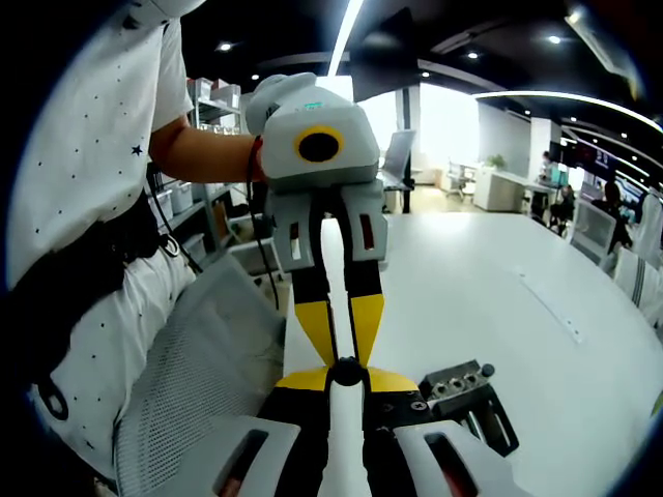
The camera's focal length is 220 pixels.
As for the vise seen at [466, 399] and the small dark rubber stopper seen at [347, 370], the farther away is the vise.
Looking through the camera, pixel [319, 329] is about 130 mm away.
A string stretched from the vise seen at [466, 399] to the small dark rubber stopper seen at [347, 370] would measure 191 mm.
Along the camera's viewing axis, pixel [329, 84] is 3321 mm out.
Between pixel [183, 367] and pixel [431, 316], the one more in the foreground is pixel [183, 367].
